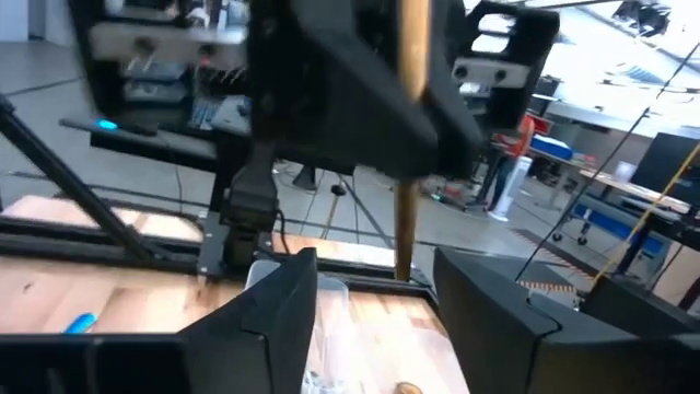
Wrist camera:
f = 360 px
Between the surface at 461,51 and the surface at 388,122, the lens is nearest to the surface at 388,122.
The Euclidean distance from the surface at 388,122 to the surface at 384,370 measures 48.7cm.
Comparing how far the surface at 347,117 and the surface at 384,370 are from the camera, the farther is the surface at 384,370.
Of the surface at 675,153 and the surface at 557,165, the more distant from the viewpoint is the surface at 557,165.
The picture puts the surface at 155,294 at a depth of 49.3cm.
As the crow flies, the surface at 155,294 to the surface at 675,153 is 327.7cm.
